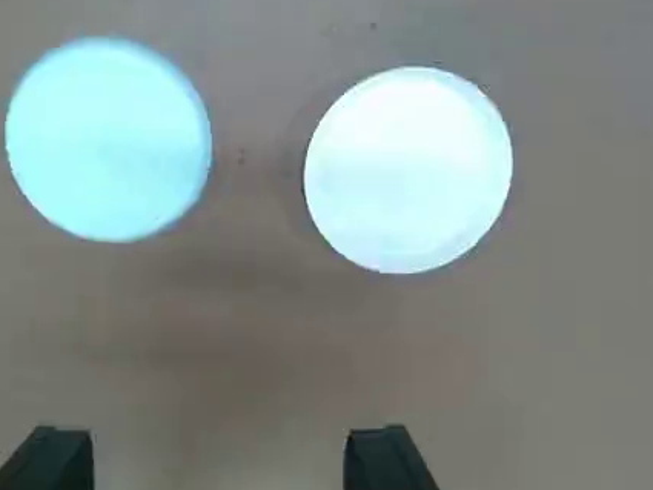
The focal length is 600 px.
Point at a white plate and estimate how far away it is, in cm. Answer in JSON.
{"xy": [409, 169], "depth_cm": 53.7}
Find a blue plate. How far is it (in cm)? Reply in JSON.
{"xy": [106, 142], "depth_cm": 50.8}
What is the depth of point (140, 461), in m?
0.637
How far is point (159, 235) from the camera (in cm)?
55.7
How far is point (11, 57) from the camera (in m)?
0.508
